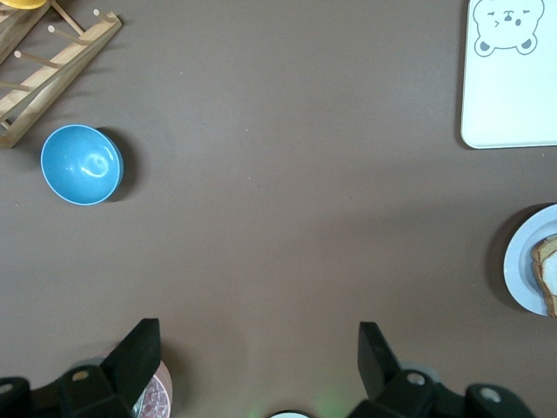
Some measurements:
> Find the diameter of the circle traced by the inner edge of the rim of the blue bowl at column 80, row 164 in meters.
0.125
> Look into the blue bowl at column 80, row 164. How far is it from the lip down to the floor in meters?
0.038
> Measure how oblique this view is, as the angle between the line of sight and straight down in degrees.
10
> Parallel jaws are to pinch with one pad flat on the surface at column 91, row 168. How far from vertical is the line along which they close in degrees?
6
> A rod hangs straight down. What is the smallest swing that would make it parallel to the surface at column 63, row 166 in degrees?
48
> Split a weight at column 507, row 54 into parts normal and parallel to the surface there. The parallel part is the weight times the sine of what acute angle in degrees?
1
